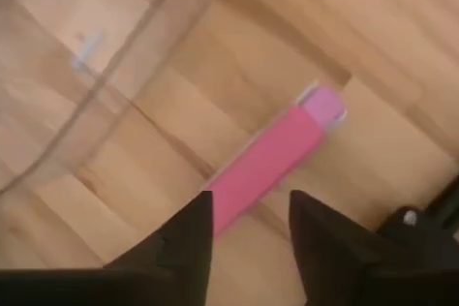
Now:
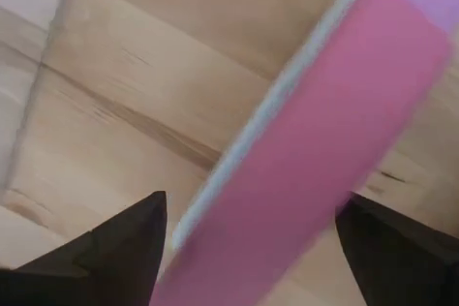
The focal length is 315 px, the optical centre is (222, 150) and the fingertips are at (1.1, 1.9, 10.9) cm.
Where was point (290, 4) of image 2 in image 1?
[267, 101]
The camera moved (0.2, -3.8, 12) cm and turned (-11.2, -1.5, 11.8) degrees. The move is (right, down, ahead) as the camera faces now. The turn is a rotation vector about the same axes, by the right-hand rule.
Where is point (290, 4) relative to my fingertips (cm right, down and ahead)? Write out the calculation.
Match in image 1: (267, 101)
Lens distortion: small
Without the rotation = (267, 101) rotated by (11.2, 1.5, -11.8) degrees = (260, 25)
Shift in x = 260 - 290 = -30 px
Pixels from centre = 260 - 222 = 38 px
Depth = (focal length * move right - pixels from centre * move ahead) / shift = (315 * 0.2 - 38 * 12) / (-30) = (63 - 456) / (-30) = -393 / (-30) = 13.1 cm
Right of the camera = (x - centre x) * depth / focal length = (290 - 222) * 13.1 / 315 = 2.8 cm
Down from the camera = (y - centre y) * depth / focal length = (4 - 150) * 13.1 / 315 = -6.1 cm
Offset = (right, down, depth) - fingertips = (2.8, -6.1, 13.1) - (1.1, 1.9, 10.9) = (1.7, -8.0, 2.2) cm
Between the fingers? no
